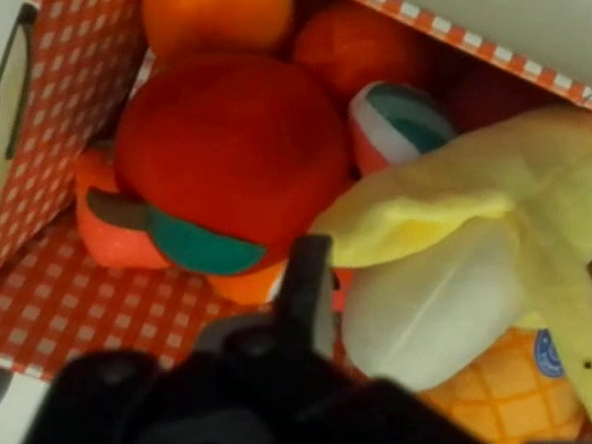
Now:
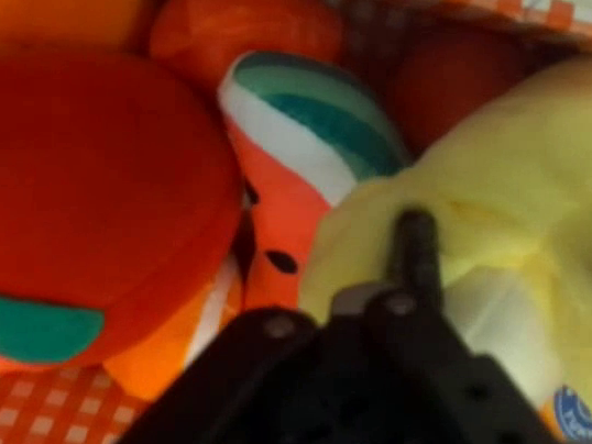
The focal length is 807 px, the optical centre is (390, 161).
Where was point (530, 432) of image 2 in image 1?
on the gripper
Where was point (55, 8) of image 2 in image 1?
[238, 18]
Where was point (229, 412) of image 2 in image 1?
on the gripper
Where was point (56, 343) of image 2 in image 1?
[229, 263]
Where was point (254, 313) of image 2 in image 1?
on the gripper
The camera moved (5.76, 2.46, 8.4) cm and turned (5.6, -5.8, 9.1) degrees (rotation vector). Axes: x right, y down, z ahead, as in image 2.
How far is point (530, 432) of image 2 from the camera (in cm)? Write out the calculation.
Match in image 1: it moves with the camera, so can't triangulate
Depth by eye: about 9.0 cm
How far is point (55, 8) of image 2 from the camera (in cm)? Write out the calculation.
Match in image 1: (238, 18)
Lens distortion: small
Without the rotation = (238, 18) rotated by (-5.6, 5.8, -9.1) degrees = (308, 118)
Parallax in x = 308 - 55 = 253 px
Pixels from centre = 308 - 390 = -82 px
Depth = (focal length * move right - pixels from centre * move ahead) / parallax = (807 * 5.76 - (-82) * 8.4) / 253 = (4648.32 - (-688.8)) / 253 = 5337.12 / 253 = 21.1 cm
